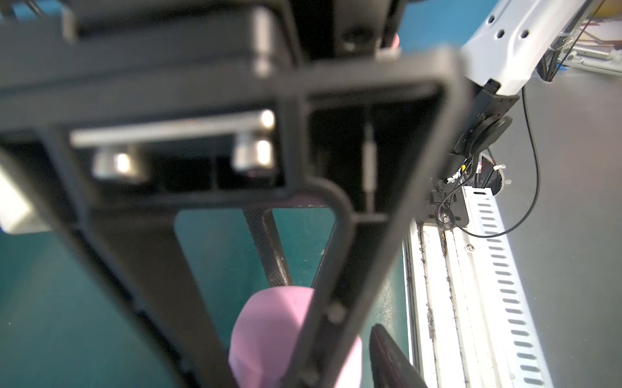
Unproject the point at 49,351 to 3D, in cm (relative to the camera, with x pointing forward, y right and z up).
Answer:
(28.4, -33.7, -16.4)

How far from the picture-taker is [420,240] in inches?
12.52

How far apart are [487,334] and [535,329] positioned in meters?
0.055

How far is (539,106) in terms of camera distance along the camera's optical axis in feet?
1.402

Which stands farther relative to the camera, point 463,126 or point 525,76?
point 463,126

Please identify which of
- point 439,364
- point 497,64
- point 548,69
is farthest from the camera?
point 548,69

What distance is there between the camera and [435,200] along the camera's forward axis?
0.328 m

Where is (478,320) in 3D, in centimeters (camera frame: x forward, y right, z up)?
(26.6, 21.2, -11.9)

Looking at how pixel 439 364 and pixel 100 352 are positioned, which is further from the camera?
pixel 100 352

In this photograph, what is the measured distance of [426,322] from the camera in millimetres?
270

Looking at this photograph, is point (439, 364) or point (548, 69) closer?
point (439, 364)

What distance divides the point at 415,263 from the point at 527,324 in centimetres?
13.4

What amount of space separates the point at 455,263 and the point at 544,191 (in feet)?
0.655

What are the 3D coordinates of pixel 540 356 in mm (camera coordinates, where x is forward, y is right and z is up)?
(243, 265, -146)

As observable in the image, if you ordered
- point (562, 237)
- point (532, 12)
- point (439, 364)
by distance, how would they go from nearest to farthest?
point (532, 12), point (439, 364), point (562, 237)

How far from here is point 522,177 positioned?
354 millimetres

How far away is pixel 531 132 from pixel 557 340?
0.332m

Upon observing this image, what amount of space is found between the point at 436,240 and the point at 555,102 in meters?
0.404

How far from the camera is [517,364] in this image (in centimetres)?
24.1

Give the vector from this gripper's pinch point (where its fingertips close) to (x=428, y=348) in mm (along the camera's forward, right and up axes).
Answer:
(164, 146, -95)

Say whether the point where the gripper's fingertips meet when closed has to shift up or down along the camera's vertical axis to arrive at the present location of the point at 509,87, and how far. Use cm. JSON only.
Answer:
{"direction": "up", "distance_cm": 17.3}

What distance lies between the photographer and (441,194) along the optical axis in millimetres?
333

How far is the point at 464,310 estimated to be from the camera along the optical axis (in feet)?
0.893

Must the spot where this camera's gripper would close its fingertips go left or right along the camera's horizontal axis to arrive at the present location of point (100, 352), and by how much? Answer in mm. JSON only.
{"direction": "left", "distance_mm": 264}

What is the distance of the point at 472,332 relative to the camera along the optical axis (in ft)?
0.856

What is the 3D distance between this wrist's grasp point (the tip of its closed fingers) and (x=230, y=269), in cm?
24.8

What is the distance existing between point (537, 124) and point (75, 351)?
0.809 m
